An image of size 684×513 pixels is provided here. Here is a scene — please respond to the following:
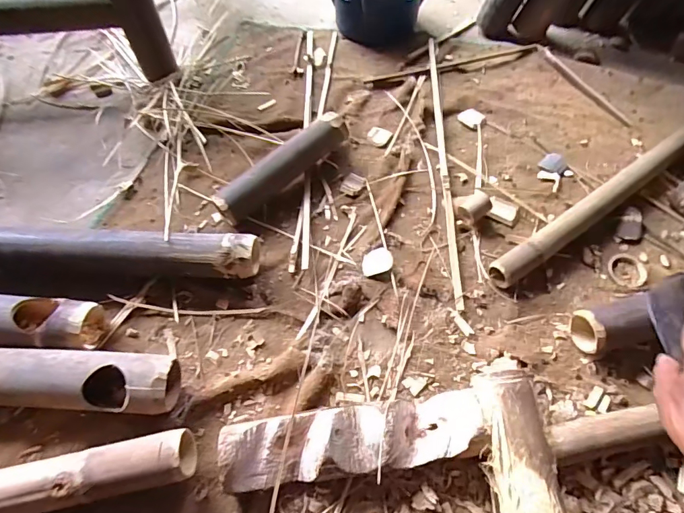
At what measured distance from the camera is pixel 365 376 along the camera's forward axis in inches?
21.90

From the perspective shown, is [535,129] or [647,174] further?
[535,129]

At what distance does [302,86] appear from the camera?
840 mm

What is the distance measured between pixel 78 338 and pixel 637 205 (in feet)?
2.790

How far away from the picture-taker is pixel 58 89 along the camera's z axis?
2.705 feet

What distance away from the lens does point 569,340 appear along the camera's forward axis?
1.914 feet

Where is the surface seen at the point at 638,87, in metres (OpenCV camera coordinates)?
(0.569, -0.325, 0.829)

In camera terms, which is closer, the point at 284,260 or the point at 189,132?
the point at 284,260

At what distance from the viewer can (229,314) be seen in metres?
0.597

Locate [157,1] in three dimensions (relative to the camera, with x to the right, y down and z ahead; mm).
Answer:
(-449, -617, 1009)

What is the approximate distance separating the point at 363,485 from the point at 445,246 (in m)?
0.352

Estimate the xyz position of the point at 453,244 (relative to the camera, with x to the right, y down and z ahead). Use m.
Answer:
(0.170, -0.018, 0.651)

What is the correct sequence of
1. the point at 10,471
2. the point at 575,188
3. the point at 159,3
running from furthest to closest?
the point at 159,3 → the point at 575,188 → the point at 10,471

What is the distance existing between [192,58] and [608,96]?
0.829 metres

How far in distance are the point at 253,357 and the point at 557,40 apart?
2.989 ft

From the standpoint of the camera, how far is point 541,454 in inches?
17.94

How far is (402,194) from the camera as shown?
71.0 cm

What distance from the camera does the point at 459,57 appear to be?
88.4cm

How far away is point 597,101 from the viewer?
2.661 feet

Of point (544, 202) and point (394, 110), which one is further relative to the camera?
point (394, 110)

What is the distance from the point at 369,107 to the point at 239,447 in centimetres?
62.8

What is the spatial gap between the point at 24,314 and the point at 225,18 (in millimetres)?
763

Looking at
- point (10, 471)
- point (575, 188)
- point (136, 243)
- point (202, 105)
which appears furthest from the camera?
point (202, 105)
